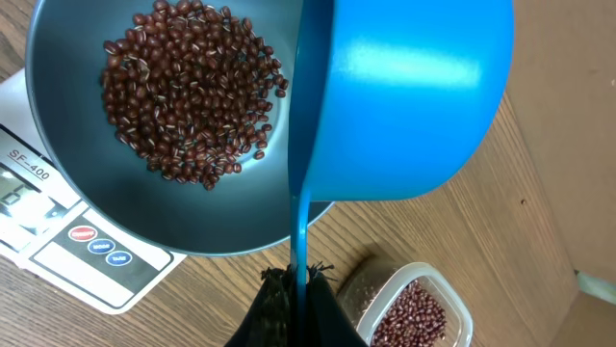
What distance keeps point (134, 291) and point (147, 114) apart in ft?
0.43

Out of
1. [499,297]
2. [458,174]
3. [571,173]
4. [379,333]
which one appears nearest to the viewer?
[379,333]

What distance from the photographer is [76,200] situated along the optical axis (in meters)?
0.20

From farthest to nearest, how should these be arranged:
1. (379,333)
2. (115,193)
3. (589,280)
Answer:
(589,280)
(379,333)
(115,193)

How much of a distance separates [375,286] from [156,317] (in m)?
0.20

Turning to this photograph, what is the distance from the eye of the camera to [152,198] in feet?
0.62

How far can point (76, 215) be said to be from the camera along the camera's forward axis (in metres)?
0.20

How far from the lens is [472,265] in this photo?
1.480ft

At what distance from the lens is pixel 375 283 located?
0.32 meters

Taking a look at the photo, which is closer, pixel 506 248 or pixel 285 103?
pixel 285 103

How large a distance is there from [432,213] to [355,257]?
4.83 inches

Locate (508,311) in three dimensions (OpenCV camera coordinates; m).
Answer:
(0.344, 0.236, 0.523)

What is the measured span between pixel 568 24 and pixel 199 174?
420 mm

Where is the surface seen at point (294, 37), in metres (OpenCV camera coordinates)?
(-0.008, -0.098, 0.225)

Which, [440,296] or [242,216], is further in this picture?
[440,296]

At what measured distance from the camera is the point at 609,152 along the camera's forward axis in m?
0.41

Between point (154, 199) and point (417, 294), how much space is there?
0.980 feet

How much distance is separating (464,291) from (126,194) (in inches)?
18.19

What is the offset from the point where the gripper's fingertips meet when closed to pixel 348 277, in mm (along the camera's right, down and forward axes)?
(48, 81, 249)

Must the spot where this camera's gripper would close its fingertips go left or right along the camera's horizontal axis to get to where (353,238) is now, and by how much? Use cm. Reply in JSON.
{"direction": "right", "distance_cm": 5.2}

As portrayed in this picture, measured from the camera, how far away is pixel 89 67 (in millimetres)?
171

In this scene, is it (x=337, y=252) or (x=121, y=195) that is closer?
(x=121, y=195)

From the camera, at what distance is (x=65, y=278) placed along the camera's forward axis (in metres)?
0.21

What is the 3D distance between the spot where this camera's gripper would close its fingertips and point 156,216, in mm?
121

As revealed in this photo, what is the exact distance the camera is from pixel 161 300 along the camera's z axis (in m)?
0.26

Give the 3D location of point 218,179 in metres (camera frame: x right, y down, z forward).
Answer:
(-0.063, 0.005, 0.226)

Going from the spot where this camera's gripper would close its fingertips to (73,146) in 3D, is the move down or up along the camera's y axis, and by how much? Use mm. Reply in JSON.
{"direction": "up", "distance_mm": 48}
